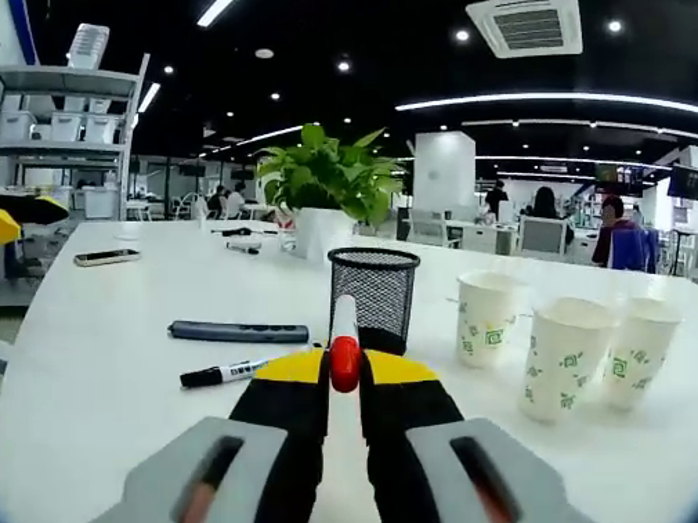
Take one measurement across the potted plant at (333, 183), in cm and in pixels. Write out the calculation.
Real span ≈ 26.1 cm
Endpoints: (303, 126), (354, 221)
Apparent span = √((354 − 303)² + (221 − 126)²) = 108 px
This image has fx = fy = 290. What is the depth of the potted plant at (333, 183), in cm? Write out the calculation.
Depth = focal length × real span ÷ apparent span = 290 × 26.1 ÷ 108 = 70.1 cm
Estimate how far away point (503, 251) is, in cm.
286.2
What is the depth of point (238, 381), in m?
0.201
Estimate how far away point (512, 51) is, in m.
2.086
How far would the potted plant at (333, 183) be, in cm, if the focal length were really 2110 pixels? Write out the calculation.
Depth = focal length × real span ÷ apparent span = 2110 × 26.1 ÷ 108 = 509.9 cm
